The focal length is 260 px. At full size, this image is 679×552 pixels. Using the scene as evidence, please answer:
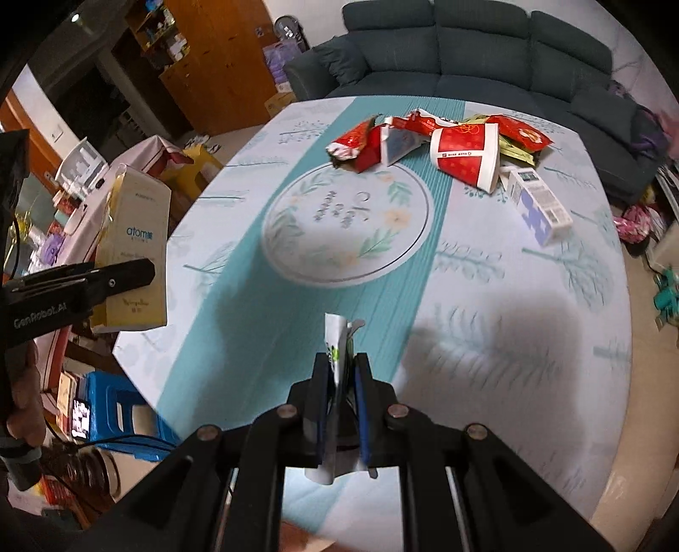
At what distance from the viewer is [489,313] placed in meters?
0.196

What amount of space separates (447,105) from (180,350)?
58.0 centimetres

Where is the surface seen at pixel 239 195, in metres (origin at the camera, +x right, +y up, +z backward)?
(-0.156, 0.151, -0.364)

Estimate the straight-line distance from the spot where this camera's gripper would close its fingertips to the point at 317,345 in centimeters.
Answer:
9.9

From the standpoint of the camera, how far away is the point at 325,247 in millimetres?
270

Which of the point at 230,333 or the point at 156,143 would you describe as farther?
the point at 156,143

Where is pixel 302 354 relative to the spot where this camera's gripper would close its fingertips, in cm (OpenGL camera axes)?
(-3.5, -1.8, -9.5)

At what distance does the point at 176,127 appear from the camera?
2.753m

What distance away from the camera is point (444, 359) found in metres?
0.192

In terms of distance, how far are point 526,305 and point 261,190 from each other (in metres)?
0.365

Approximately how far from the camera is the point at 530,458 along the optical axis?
0.132m

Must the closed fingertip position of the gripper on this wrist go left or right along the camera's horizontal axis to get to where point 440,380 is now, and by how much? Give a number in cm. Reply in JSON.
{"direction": "right", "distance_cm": 7.7}

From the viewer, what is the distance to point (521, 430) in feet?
0.480

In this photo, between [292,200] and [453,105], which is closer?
[292,200]

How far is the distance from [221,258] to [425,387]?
0.277 metres

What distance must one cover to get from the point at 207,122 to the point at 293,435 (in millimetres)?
3174

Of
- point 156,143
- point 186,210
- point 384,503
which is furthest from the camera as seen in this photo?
point 186,210

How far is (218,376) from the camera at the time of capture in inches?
9.20

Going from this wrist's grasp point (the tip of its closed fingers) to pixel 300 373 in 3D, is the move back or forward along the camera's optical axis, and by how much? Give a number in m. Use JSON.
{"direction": "forward", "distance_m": 0.087}

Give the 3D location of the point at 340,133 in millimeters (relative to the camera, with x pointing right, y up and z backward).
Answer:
(0, 267, -378)

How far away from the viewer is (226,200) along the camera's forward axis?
36.9 cm

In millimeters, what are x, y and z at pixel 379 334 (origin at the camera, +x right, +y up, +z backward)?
(32, -35, -215)

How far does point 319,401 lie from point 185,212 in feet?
4.592

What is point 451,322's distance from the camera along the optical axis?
203 mm

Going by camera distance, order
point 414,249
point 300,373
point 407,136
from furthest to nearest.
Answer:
1. point 407,136
2. point 414,249
3. point 300,373

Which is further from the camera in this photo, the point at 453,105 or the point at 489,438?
the point at 453,105

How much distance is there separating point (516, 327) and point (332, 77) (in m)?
1.570
